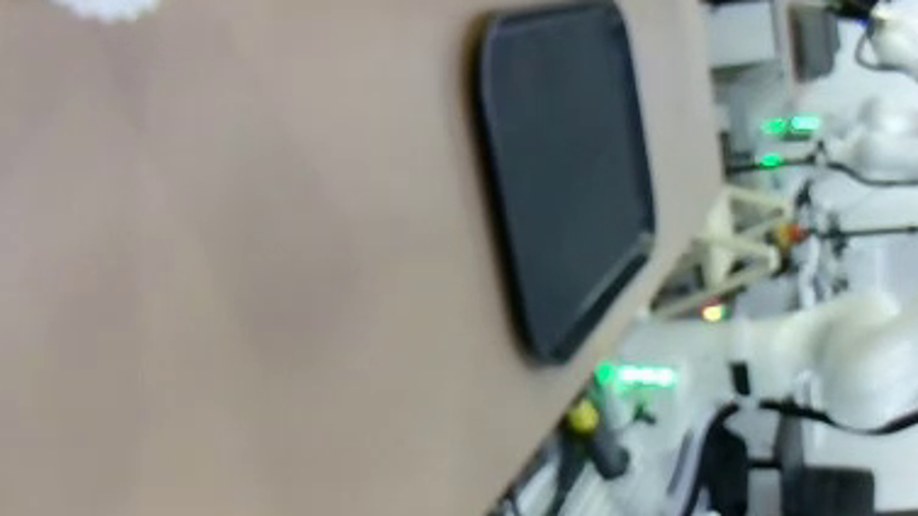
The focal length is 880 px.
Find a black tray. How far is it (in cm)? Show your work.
Location: (568, 174)
Edge pixels: (542, 9), (592, 327)
Size in pixels = sqrt((592 - 542)**2 + (327 - 9)**2) = 322 px
Actual size ~ 26.0 cm
Depth = focal length * actual size / size in pixels = 880 * 26.0 / 322 = 71.1 cm
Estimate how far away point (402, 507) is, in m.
0.48
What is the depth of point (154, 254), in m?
0.33
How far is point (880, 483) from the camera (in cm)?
404.0
